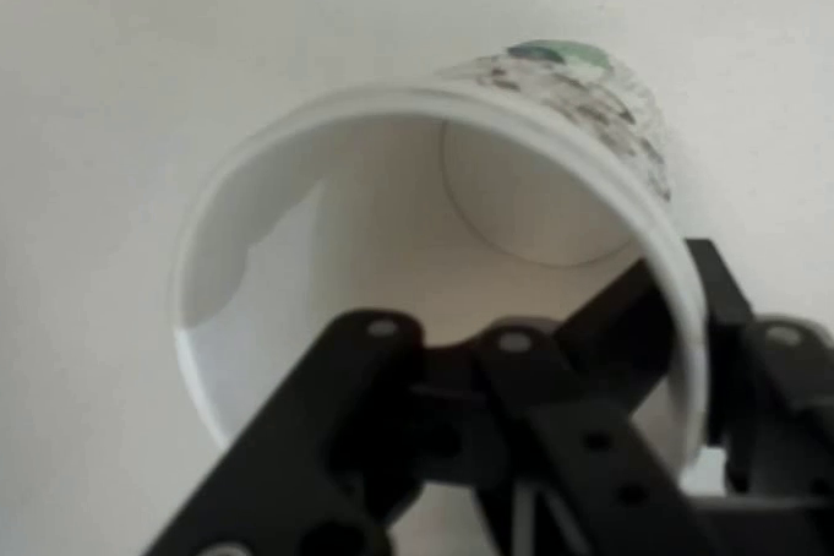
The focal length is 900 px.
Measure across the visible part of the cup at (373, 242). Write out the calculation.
Actual size ≈ 8.7 cm
Edge pixels: (186, 232), (691, 259)
Size in the image = sqrt((691 - 186)^2 + (259 - 232)^2) = 506 px
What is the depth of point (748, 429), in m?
0.127
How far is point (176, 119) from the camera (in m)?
0.321
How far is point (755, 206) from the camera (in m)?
0.284
